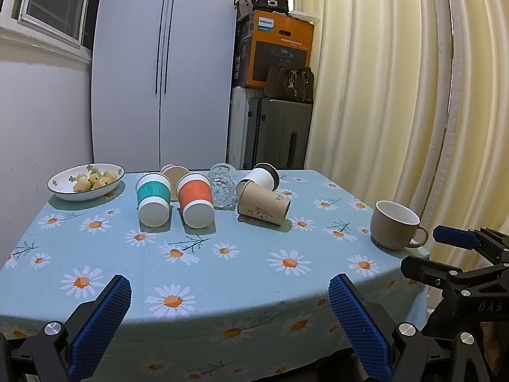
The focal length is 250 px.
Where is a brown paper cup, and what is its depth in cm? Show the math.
Location: (262, 203)
Endpoints: (239, 195), (287, 211)
Apparent size = sqrt((287 - 239)^2 + (211 - 195)^2) = 51 px
Physical size: about 9.2 cm
Distance from the camera = focal length * physical size / apparent size = 250 * 9.2 / 51 = 45.1 cm
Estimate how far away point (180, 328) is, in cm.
26.3
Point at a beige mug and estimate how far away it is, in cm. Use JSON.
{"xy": [393, 223], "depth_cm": 37.6}
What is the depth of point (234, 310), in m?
0.279
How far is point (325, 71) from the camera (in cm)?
121.6
